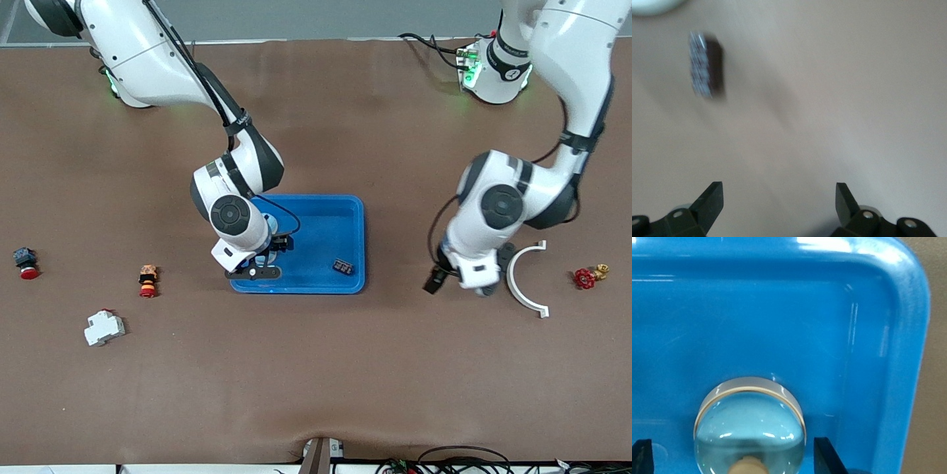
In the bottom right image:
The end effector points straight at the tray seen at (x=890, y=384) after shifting 3 inches to the right and 2 inches up.
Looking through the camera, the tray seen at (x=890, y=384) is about 5 inches away.
